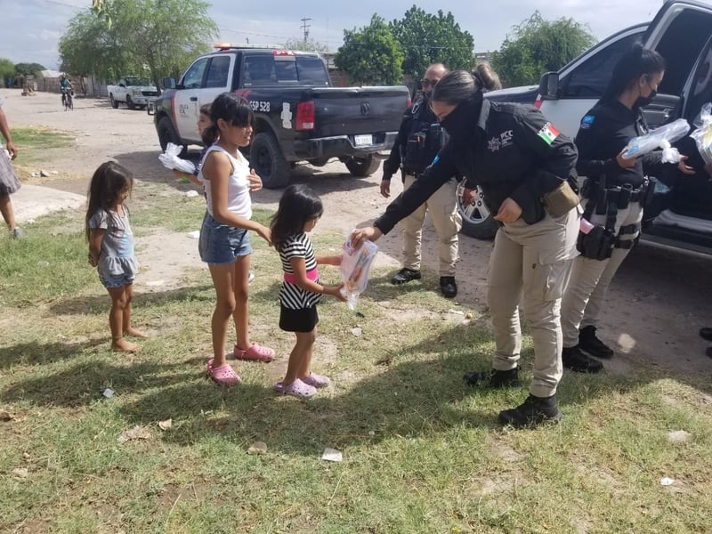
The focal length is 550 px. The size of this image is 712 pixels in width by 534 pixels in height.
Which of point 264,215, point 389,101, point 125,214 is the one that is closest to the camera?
point 125,214

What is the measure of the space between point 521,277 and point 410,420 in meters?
0.99

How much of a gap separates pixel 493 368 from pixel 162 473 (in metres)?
1.92

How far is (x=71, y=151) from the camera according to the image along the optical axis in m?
13.1

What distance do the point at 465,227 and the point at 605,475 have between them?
400cm

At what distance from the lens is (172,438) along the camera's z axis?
2.83 meters

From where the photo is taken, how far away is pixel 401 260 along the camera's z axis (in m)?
5.63

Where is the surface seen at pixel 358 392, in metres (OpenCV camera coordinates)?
(0.01, 0.74, 3.29)

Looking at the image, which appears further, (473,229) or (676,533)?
(473,229)

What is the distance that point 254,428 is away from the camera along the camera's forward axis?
292 cm

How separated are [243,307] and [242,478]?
1204 mm

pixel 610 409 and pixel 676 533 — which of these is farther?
pixel 610 409

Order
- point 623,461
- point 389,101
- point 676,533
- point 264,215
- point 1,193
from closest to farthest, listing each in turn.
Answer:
point 676,533 → point 623,461 → point 1,193 → point 264,215 → point 389,101

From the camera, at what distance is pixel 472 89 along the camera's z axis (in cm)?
263

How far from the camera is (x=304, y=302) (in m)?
2.93

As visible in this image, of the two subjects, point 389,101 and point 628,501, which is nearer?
point 628,501

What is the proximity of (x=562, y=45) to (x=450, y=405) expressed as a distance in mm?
34441

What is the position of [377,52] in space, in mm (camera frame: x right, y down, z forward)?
(1438, -14113, 36500)

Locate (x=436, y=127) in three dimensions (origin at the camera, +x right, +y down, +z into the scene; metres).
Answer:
(0.66, -1.13, 4.50)

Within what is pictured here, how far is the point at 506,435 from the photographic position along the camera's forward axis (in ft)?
9.43

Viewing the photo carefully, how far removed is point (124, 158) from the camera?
39.7 feet

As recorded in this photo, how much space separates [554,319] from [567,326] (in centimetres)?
81

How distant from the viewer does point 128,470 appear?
259 cm
